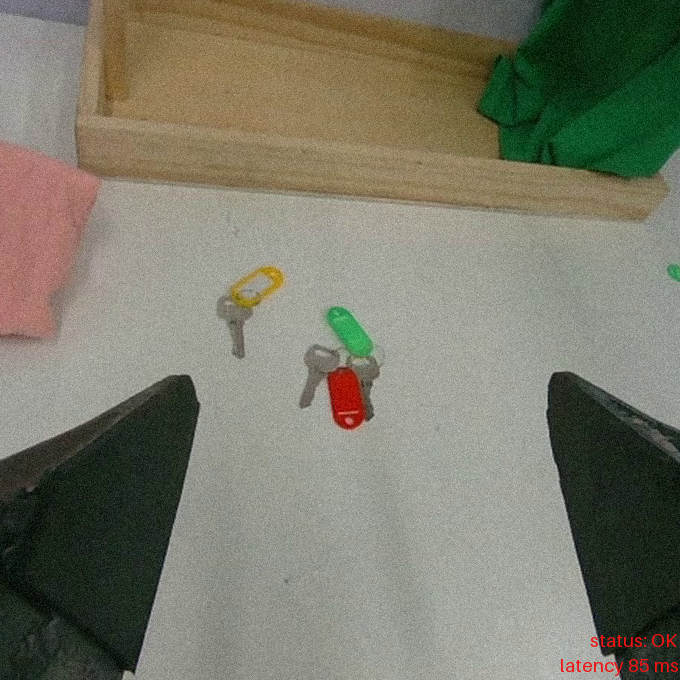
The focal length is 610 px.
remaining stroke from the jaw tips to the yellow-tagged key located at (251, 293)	0.219 m.
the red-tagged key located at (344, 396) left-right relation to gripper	Left.
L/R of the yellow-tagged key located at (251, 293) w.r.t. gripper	Left.
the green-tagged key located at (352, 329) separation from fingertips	0.315 m.
